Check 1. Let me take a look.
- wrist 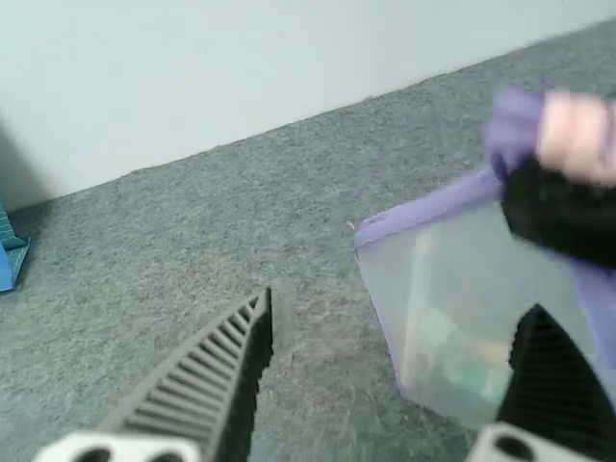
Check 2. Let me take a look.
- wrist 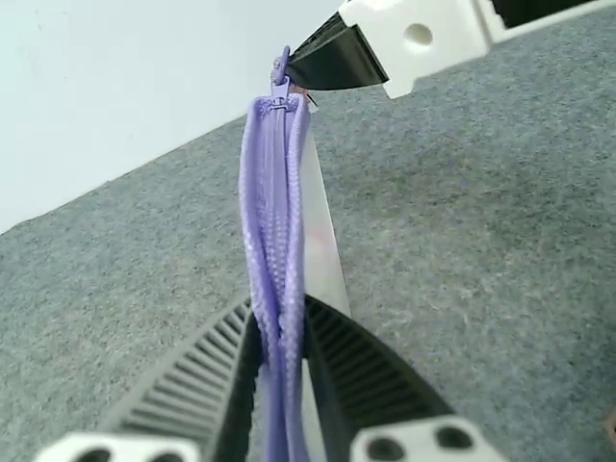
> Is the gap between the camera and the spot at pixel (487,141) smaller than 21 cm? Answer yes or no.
no
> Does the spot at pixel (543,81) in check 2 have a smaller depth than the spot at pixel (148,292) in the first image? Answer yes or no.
no
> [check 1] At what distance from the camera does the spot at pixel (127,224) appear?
41.6 cm
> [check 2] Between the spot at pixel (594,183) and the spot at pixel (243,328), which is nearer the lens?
the spot at pixel (243,328)
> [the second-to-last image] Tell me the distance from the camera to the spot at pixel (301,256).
38.2 cm
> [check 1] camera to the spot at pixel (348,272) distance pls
36.1 cm
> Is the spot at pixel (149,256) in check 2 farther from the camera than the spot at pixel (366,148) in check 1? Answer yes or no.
no
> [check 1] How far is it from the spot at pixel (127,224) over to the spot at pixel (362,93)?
34.1 cm
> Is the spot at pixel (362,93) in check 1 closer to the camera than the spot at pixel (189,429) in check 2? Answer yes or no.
no
